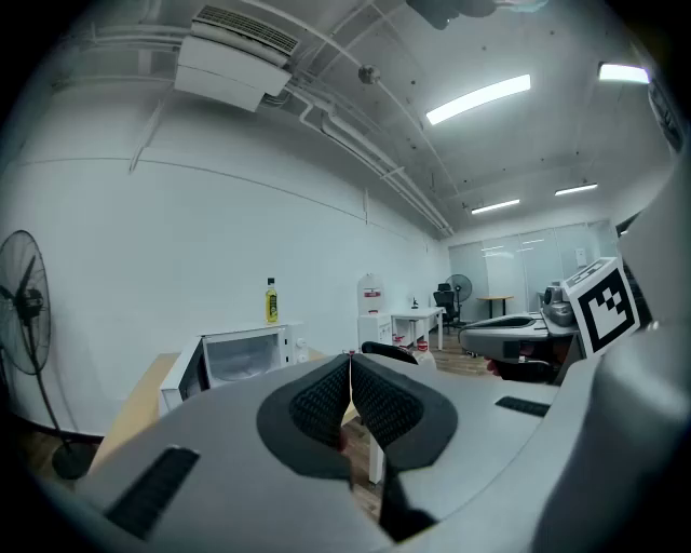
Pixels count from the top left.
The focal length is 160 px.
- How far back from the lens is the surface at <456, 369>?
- about 175.6 centimeters
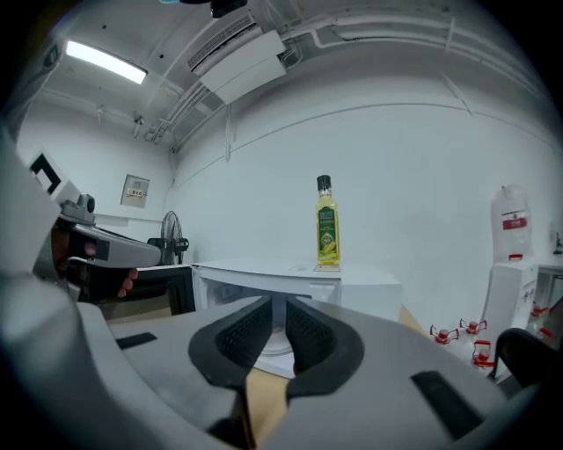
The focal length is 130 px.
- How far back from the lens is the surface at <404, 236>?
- about 61.9 centimeters
